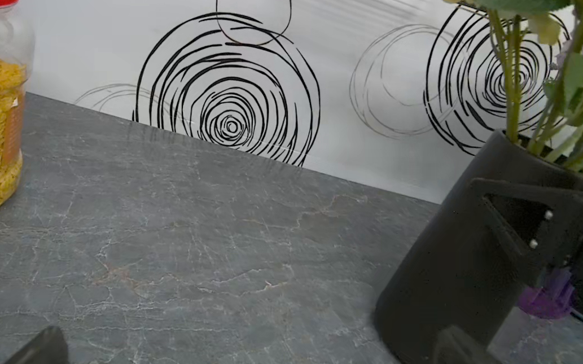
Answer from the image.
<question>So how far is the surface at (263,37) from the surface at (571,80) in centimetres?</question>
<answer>42.1 centimetres</answer>
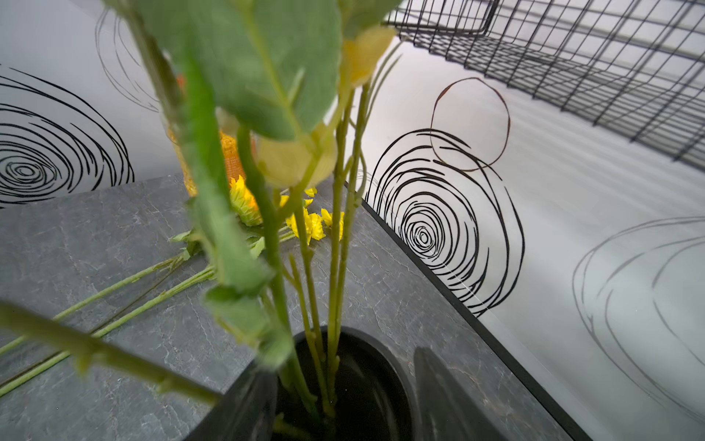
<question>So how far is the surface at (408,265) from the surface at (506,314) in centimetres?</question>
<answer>15.4 centimetres</answer>
